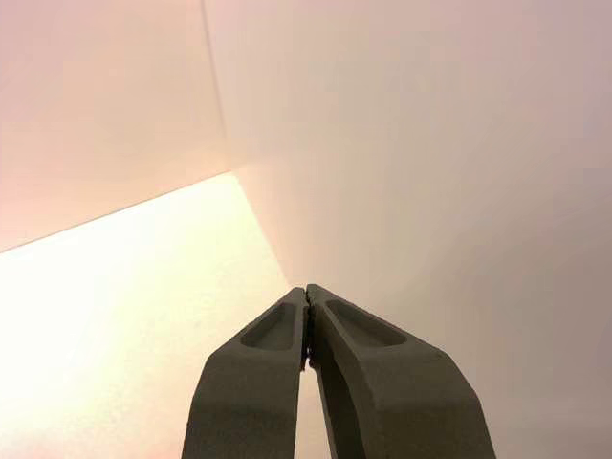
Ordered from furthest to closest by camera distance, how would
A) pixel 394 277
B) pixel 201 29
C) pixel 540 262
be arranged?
pixel 201 29 > pixel 394 277 > pixel 540 262

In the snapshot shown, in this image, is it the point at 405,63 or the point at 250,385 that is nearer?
the point at 250,385

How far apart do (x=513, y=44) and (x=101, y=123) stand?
454mm

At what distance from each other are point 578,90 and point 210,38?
0.409 metres

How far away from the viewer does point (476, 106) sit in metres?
0.186

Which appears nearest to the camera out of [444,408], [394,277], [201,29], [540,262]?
[444,408]

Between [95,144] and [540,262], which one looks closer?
[540,262]

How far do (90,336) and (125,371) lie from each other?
2.71 inches

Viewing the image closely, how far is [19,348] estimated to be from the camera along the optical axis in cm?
49.0

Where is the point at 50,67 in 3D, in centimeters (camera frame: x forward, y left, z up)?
(39.3, 25.9, 16.4)

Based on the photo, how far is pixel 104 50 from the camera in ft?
1.336

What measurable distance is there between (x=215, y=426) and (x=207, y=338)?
467 mm

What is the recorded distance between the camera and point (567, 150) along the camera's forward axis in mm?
155

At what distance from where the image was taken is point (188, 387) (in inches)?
18.91

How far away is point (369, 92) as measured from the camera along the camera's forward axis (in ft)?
0.834

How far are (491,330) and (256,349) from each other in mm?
186

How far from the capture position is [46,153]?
0.467 metres

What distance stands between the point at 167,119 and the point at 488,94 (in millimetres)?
427

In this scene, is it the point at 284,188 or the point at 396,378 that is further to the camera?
the point at 284,188

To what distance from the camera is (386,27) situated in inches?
8.62

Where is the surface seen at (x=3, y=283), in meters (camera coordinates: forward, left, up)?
(0.530, 0.415, -0.074)

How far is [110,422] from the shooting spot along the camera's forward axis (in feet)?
1.498

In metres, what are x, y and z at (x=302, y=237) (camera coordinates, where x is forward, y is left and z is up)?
(0.450, 0.004, -0.009)
